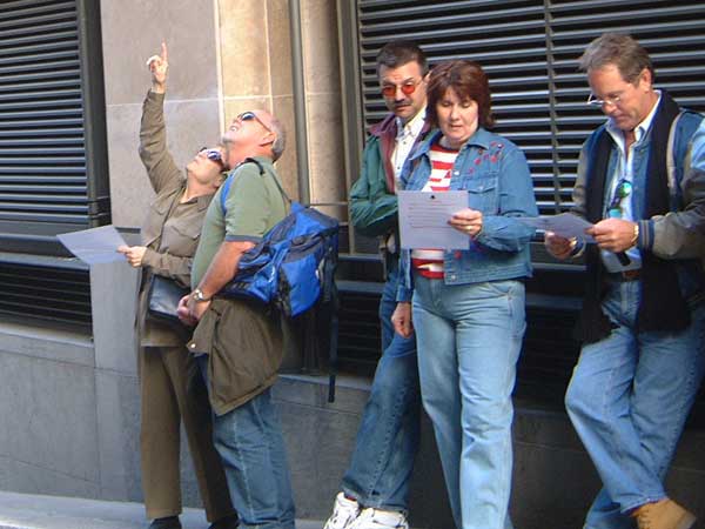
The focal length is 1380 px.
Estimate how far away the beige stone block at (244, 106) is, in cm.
761.7
